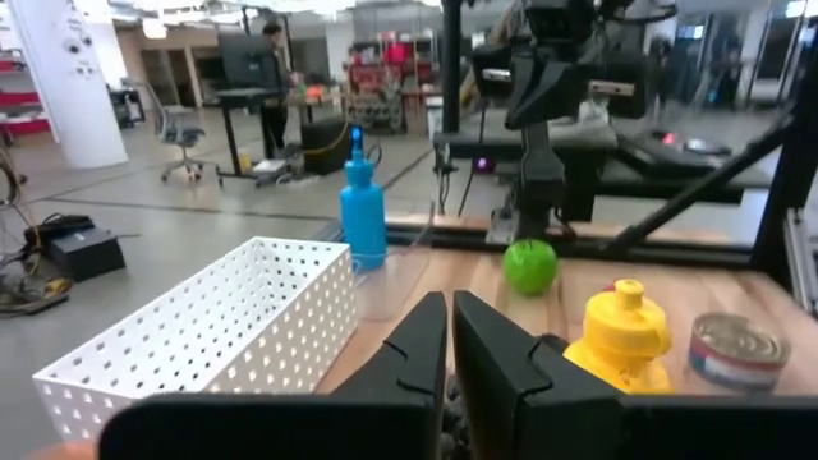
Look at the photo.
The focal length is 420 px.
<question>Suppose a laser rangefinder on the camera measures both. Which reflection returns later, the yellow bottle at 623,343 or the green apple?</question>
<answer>the green apple</answer>
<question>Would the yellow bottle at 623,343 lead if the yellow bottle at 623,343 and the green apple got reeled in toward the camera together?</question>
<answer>yes</answer>
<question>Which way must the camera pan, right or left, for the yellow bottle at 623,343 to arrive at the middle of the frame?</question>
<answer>right</answer>
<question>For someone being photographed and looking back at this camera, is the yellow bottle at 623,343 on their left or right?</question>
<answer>left</answer>
